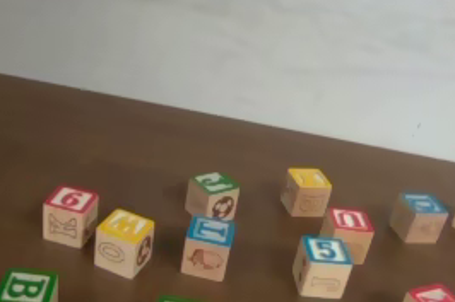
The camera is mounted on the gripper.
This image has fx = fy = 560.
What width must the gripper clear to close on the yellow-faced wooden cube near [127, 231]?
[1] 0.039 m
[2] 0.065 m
[1]
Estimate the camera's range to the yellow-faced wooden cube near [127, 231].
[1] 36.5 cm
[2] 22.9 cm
[1]
